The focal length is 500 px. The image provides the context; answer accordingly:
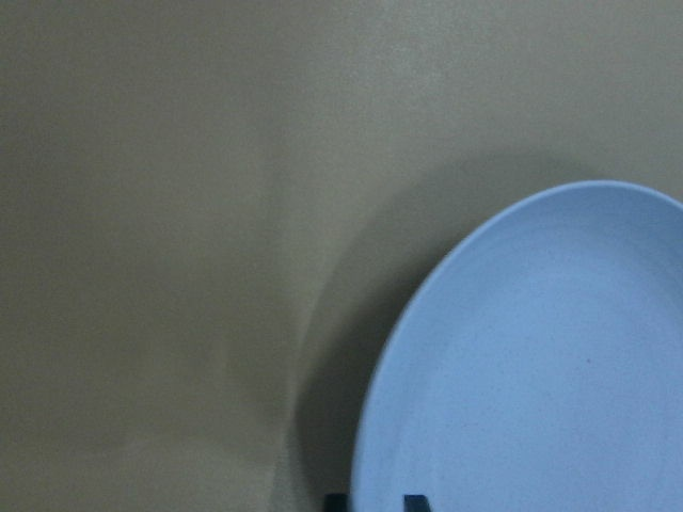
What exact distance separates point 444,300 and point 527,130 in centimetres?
8.9

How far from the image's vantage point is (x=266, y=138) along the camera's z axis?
0.180m

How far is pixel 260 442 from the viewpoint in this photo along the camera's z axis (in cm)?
17.7

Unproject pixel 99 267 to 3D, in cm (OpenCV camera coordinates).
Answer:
(-7.8, 0.3, 16.1)

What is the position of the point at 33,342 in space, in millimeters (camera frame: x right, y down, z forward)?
(-96, 26, 154)

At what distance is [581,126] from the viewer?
231 mm

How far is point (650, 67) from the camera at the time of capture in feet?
0.811

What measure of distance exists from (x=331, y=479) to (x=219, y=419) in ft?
0.161

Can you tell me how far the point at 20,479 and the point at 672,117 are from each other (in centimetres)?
31.8

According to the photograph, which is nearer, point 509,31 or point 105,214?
point 105,214

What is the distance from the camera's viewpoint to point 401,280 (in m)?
0.198

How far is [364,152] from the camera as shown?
193mm

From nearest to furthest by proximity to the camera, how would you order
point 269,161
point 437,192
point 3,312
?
point 3,312 < point 269,161 < point 437,192

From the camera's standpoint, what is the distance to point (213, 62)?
17.4 centimetres

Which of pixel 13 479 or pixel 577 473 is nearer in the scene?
pixel 13 479

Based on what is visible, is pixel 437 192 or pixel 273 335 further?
pixel 437 192

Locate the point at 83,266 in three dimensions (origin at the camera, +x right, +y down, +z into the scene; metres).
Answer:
(-0.083, 0.002, 0.159)

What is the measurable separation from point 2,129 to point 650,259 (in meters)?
0.258

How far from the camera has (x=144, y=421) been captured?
0.539 feet

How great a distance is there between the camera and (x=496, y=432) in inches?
7.95

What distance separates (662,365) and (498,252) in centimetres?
11.0

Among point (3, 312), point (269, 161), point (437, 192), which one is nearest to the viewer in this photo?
point (3, 312)

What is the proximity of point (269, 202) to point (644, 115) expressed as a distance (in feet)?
0.637
